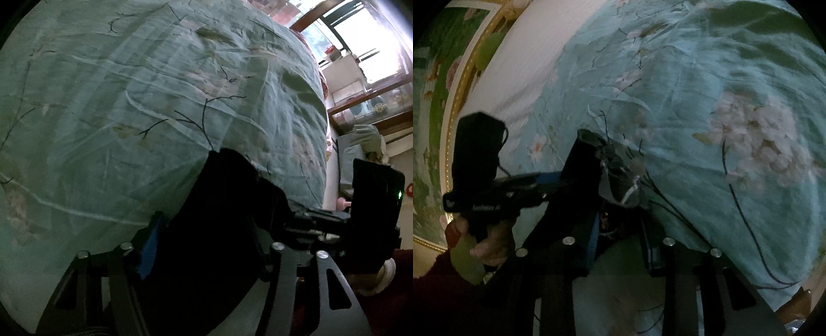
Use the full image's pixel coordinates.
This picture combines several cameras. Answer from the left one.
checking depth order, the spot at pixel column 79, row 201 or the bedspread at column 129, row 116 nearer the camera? The spot at pixel column 79, row 201, it seems.
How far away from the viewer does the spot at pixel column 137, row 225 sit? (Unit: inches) It's 4.0 in away.
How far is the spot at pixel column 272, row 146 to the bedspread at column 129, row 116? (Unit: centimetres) About 14.2 cm, straight-line.
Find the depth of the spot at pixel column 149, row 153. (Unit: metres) Maybe 0.110 m.
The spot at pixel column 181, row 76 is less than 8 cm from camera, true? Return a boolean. false
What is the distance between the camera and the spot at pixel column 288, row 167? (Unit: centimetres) That's 16.6 cm.
